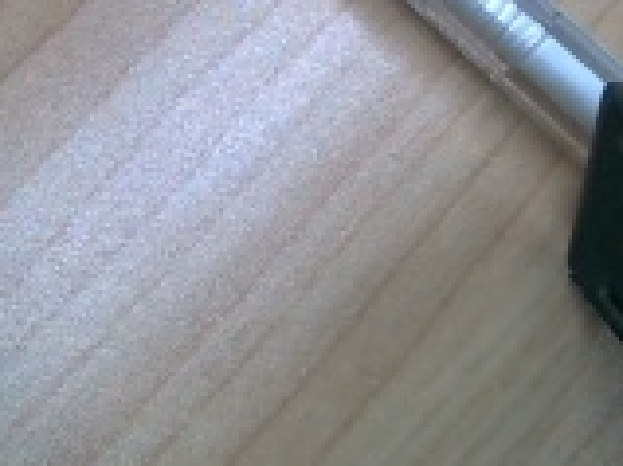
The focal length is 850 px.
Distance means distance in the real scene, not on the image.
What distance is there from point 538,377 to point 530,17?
1.69 inches

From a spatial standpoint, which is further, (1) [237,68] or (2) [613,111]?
(1) [237,68]

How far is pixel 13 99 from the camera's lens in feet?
0.34

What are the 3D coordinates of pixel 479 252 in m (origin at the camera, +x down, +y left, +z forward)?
(0.002, -0.019, 0.107)

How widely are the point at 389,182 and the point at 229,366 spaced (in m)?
0.03

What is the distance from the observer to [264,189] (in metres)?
0.10

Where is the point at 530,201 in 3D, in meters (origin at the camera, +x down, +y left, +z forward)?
(-0.004, -0.026, 0.110)

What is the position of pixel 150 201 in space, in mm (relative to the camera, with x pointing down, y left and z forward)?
(-4, 20, 102)

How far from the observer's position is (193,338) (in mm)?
98

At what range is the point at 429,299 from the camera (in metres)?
0.10

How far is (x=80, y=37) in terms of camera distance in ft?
0.35

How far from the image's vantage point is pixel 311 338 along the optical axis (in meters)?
0.10

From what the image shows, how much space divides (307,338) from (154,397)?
0.73 inches

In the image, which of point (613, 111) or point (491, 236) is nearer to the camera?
point (613, 111)

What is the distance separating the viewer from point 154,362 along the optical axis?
9.6cm

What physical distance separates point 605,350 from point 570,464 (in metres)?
0.01

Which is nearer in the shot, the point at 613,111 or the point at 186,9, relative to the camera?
the point at 613,111

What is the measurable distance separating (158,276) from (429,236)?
0.03 m

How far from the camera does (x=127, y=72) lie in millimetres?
107

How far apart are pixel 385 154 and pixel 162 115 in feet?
0.09

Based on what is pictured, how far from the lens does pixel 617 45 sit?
0.394 ft
